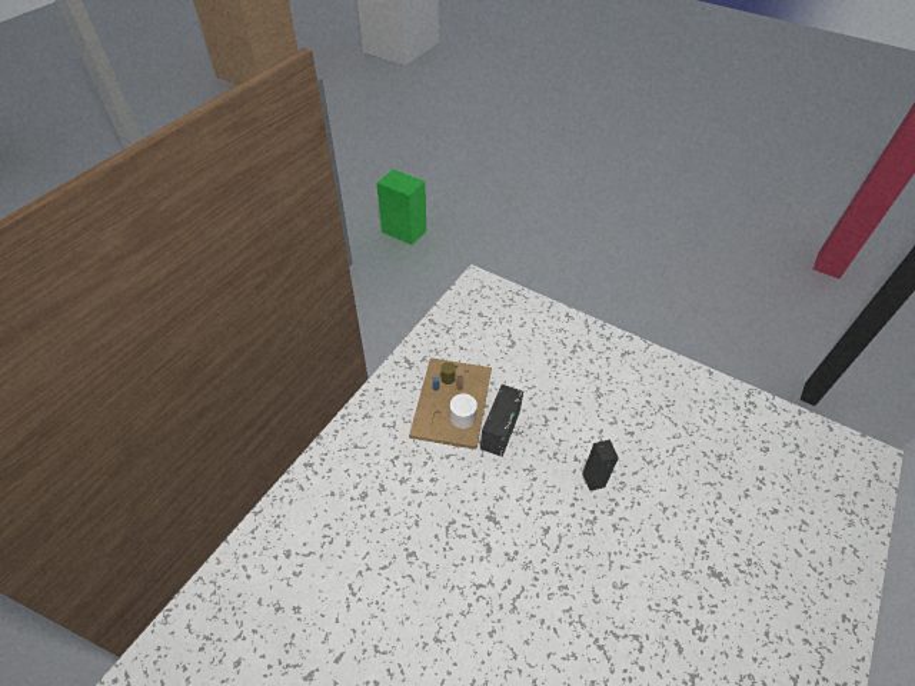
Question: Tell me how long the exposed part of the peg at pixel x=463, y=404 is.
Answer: 36 millimetres.

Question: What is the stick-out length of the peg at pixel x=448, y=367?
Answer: 31 millimetres.

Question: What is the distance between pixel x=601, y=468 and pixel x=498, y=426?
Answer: 163 millimetres.

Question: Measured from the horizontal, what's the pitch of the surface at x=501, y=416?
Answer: 0 deg.

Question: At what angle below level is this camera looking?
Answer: 50 deg.

